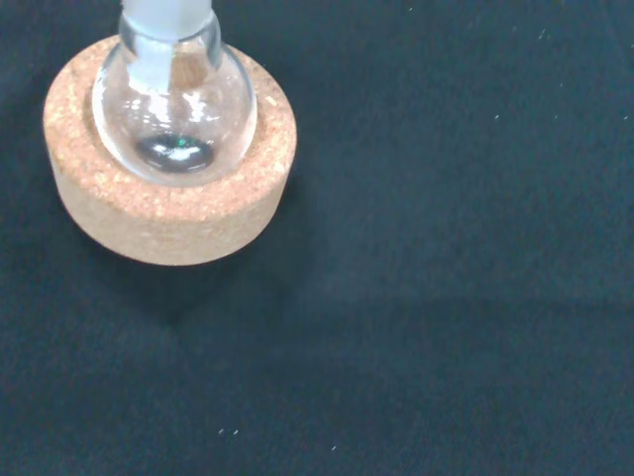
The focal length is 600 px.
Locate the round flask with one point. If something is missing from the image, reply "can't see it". (175, 113)
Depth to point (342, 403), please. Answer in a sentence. Seen from the camera, point (342, 403) lies at a depth of 0.189m.
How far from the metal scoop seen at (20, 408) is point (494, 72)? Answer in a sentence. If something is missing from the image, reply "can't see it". can't see it
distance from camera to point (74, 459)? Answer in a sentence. Point (74, 459) sits 0.166m from the camera.
